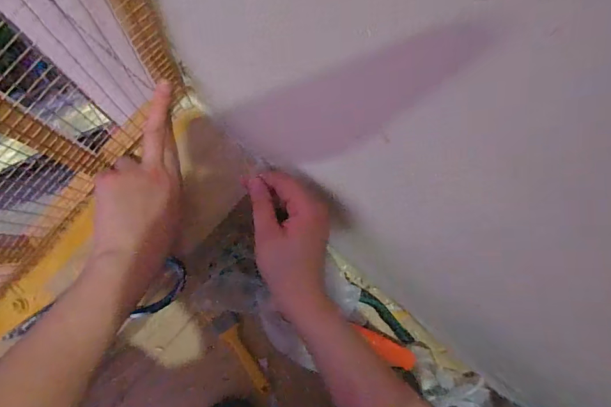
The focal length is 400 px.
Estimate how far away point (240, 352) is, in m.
0.623
